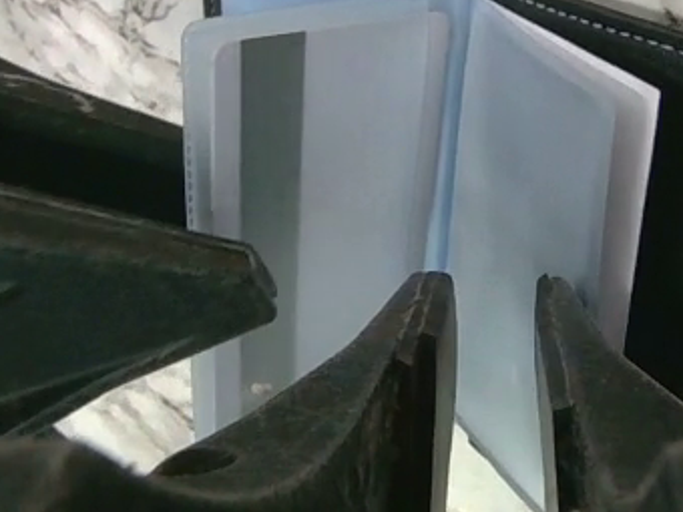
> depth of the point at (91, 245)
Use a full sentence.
The image puts the point at (91, 245) at a depth of 132 millimetres.
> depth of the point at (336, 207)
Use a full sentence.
The image puts the point at (336, 207) at a depth of 165 millimetres.
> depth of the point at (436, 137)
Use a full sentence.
The image puts the point at (436, 137) at a depth of 172 millimetres.
